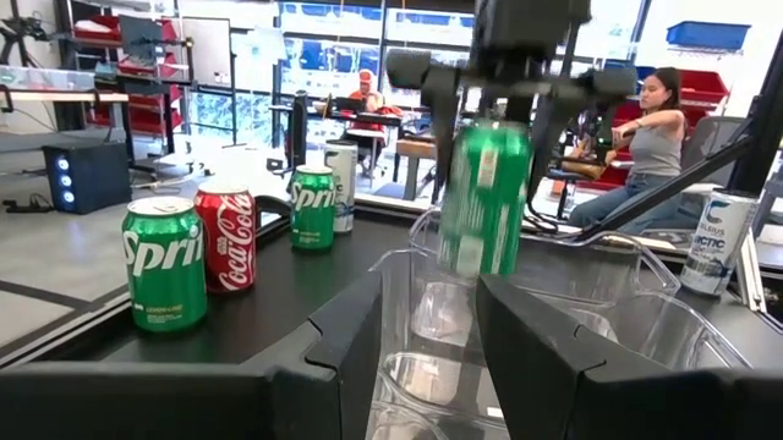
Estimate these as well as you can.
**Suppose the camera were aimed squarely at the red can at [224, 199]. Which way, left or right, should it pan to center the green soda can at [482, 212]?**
right

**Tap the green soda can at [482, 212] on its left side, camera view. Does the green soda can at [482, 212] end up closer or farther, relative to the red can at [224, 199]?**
farther

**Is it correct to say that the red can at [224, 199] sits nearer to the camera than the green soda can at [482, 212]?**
no

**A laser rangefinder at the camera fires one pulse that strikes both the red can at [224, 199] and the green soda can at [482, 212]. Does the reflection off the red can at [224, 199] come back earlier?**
no

